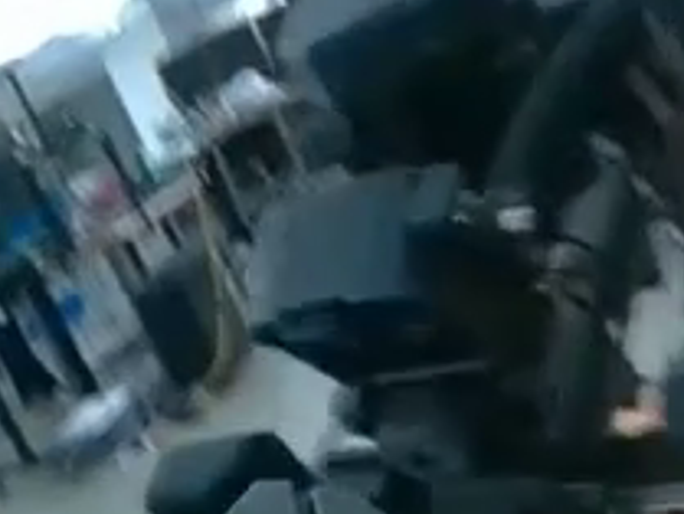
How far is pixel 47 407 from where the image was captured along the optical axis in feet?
14.885

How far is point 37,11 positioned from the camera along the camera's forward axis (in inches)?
203.04

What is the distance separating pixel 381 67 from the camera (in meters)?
0.273

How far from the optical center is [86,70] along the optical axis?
16.943ft

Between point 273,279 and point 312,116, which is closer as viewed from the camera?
point 273,279

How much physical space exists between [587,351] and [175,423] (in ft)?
13.592

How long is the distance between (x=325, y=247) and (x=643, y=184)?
0.418 feet

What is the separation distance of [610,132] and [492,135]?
0.217 feet

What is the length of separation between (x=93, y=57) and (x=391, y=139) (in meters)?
5.128

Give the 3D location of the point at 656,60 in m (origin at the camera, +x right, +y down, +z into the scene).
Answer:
(0.093, -0.058, 0.339)

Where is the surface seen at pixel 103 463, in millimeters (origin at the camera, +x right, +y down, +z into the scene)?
(-982, 843, 4212)

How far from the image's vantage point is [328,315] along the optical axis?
0.236 meters

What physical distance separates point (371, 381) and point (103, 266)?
459.5cm

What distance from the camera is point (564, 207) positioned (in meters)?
0.300

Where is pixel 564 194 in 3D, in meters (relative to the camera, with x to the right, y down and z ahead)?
(0.060, -0.016, 0.303)

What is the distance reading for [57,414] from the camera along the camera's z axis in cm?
454.0

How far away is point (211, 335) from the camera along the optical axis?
4.620 metres

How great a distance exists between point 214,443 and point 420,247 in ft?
0.328

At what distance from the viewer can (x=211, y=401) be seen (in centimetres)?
436.0

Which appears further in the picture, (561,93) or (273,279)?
(561,93)

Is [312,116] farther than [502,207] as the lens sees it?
Yes
